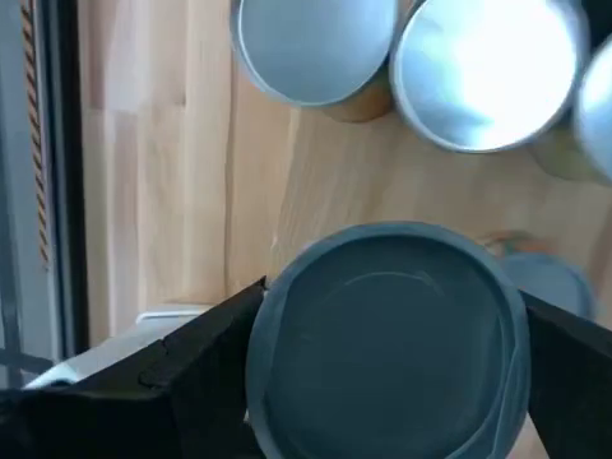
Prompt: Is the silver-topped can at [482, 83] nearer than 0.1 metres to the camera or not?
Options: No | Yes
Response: No

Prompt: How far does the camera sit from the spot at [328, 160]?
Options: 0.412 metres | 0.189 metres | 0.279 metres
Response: 0.279 metres

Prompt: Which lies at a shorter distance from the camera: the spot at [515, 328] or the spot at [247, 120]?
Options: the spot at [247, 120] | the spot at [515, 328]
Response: the spot at [515, 328]

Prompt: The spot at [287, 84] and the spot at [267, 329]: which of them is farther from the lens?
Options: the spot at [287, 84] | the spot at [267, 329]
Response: the spot at [287, 84]

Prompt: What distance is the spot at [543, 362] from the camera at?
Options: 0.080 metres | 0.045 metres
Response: 0.080 metres

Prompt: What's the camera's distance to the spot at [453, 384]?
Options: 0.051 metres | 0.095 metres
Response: 0.095 metres

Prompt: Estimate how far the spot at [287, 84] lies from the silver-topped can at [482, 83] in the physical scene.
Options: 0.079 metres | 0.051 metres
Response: 0.079 metres

